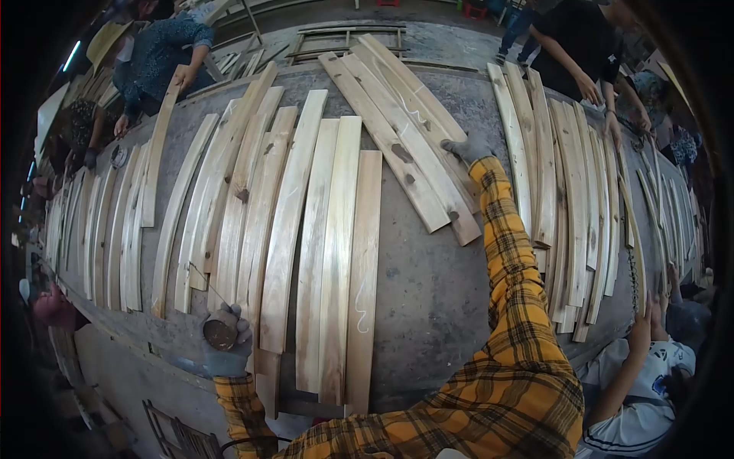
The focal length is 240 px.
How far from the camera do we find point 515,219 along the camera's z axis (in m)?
0.34

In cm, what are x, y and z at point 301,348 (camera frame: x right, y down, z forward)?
(-13.2, 22.8, 40.1)

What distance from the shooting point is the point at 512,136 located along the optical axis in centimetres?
49.4

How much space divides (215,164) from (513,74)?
35.47 inches

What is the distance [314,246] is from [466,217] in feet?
1.02

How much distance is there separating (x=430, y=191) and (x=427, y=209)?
1.62 inches

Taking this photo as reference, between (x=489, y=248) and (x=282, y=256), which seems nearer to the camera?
(x=489, y=248)

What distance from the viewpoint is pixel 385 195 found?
48.8cm

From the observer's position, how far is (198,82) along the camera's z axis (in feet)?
2.20

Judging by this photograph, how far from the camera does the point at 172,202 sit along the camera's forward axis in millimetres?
457

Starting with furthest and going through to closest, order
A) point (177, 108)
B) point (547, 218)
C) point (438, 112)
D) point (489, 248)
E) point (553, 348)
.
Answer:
point (177, 108) > point (438, 112) > point (547, 218) > point (489, 248) > point (553, 348)

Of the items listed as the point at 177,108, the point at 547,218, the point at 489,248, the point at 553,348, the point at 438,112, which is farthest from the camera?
the point at 177,108

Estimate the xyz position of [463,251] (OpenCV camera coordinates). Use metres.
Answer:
(0.196, 0.043, 0.463)

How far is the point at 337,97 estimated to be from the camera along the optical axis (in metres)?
0.54

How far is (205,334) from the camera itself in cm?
27.1

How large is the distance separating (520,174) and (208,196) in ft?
2.50

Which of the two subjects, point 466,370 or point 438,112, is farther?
point 438,112

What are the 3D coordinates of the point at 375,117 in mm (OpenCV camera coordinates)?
(14, -263, 501)

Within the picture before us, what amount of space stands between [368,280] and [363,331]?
0.10m

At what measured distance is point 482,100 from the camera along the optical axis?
538mm

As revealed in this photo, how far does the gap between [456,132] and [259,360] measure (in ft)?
2.15

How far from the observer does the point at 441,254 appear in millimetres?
463

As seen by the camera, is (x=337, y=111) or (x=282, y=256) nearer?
(x=282, y=256)
